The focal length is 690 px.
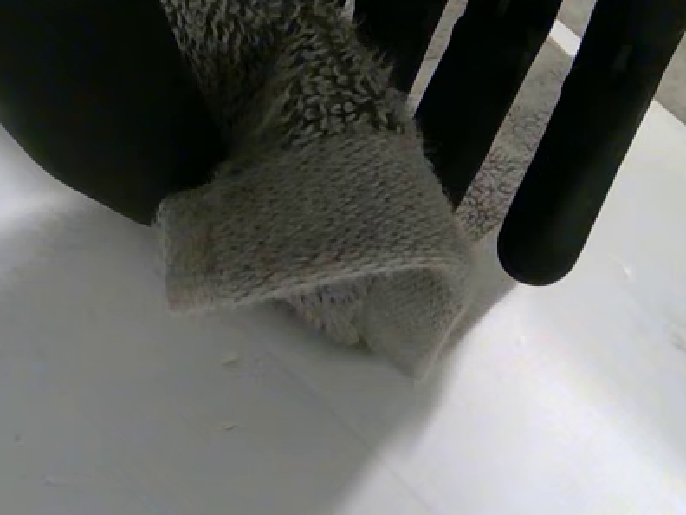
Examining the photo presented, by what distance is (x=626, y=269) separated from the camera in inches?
11.15

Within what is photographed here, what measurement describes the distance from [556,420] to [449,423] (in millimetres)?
42

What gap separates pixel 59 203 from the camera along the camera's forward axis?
0.480 ft

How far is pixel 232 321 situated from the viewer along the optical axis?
0.149 metres

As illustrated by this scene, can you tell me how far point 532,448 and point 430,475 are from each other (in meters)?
0.039

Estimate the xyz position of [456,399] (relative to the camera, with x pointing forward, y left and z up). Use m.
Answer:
(0.174, -0.029, -0.036)

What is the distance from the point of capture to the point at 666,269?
1.005ft

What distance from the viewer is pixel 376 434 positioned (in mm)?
152

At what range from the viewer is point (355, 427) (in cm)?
14.9

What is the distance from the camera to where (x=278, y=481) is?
0.432ft

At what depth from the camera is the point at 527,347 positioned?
8.14 inches

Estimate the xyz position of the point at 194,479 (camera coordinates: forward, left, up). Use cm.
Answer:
(12.3, 2.7, -4.0)

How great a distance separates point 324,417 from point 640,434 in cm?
11.2

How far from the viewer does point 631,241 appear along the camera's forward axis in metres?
0.310

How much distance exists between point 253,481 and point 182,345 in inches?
1.21

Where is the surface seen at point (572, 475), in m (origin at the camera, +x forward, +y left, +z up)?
(0.178, -0.060, -0.057)

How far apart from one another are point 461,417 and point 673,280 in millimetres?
179
